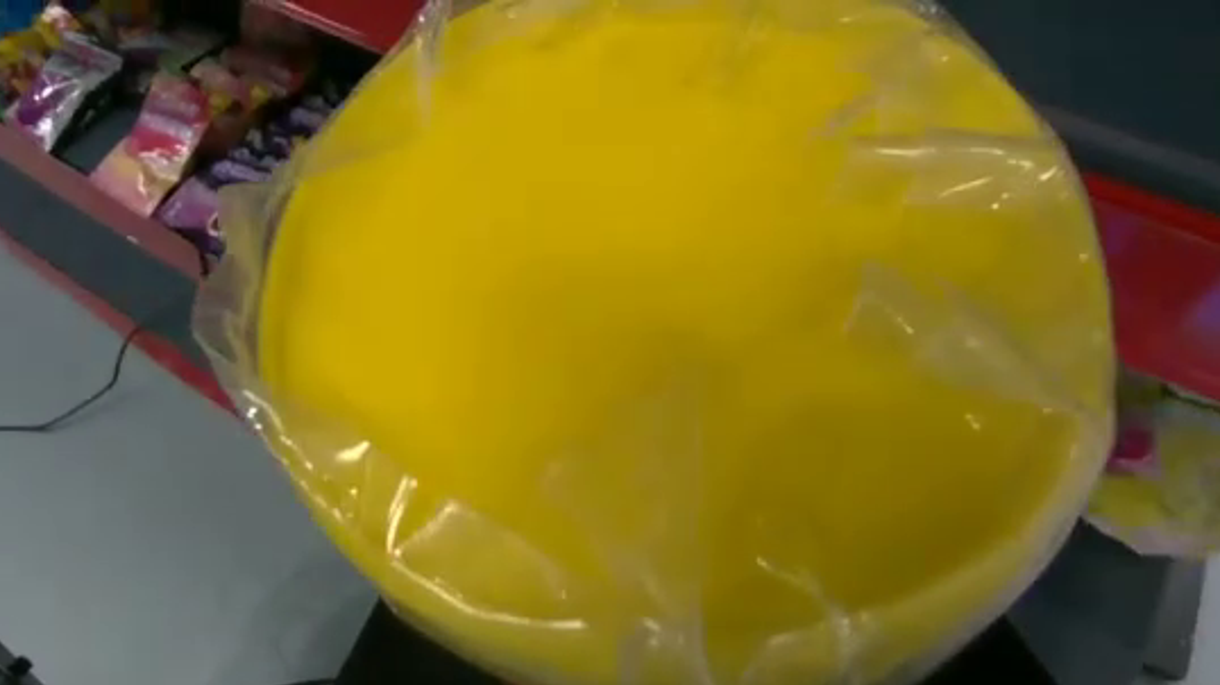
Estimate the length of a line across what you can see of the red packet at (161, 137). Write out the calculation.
Actual size ≈ 15.2 cm
Edges: (120, 201), (195, 85)
Size in the image = √((195 − 120)² + (201 − 85)²) = 138 px
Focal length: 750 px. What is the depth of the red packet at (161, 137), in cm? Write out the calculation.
Distance from the camera = focal length × actual size ÷ size in the image = 750 × 15.2 ÷ 138 = 82.6 cm
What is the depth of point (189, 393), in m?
1.265
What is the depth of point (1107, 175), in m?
0.181
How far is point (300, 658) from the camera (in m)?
1.063
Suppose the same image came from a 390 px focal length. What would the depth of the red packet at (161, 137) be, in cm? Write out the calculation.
Distance from the camera = focal length × actual size ÷ size in the image = 390 × 15.2 ÷ 138 = 43.0 cm
